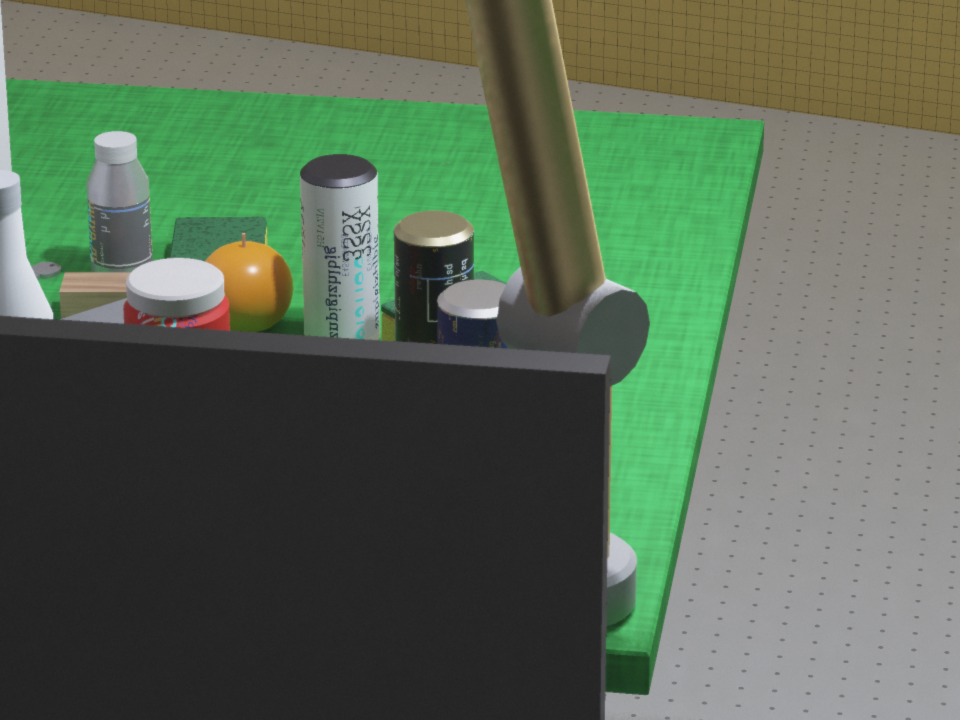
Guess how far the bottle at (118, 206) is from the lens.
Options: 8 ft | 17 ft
8 ft
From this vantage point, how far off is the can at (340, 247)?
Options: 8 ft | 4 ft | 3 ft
8 ft
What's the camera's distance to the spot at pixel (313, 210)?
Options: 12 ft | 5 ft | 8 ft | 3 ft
8 ft
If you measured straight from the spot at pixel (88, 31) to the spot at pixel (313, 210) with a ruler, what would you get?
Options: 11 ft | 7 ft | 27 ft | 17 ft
11 ft
